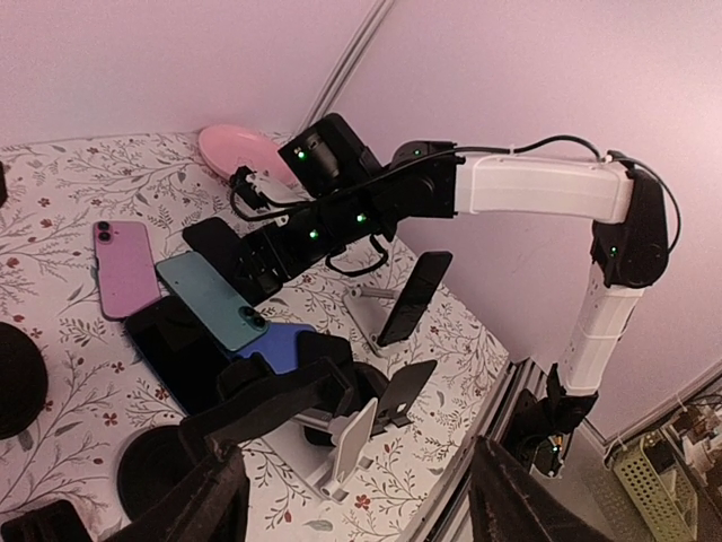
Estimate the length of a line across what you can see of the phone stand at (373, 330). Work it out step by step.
Physical span ≈ 9.7 cm
Endpoints: (370, 287), (376, 354)
Span in pixels = √((376 − 370)² + (354 − 287)²) = 67 px
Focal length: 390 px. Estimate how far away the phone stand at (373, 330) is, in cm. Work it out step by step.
Distance = focal length × physical span ÷ span in pixels = 390 × 9.7 ÷ 67 = 56.5 cm
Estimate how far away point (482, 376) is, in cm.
61.3
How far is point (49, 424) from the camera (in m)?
0.236
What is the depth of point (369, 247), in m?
0.704
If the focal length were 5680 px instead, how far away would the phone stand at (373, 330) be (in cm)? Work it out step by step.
Distance = focal length × physical span ÷ span in pixels = 5680 × 9.7 ÷ 67 = 822.3 cm
